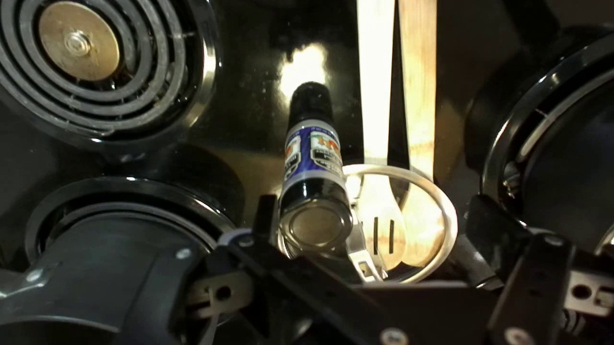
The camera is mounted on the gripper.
range to the point at 133,173 (centimetres)	31.8
deeper object, the point at 466,102 vs the point at 266,251	point at 466,102
closer to camera (the point at 271,225 vs the point at 242,207)	point at 271,225
farther from camera (the point at 301,259 vs the point at 41,249)	point at 41,249
distance from the point at 301,259 to the point at 271,225 (centimetres)	3.3
